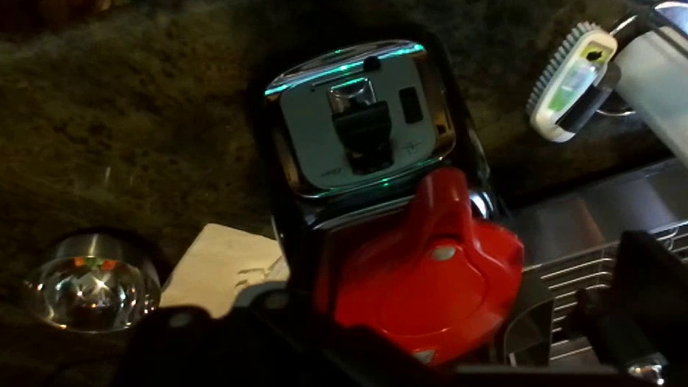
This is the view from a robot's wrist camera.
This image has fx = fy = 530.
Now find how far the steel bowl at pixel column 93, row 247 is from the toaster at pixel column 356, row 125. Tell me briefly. Somewhere around 32.4 centimetres.
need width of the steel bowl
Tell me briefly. Around 12.0 centimetres, I'd say.
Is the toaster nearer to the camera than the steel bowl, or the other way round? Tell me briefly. That would be the toaster.
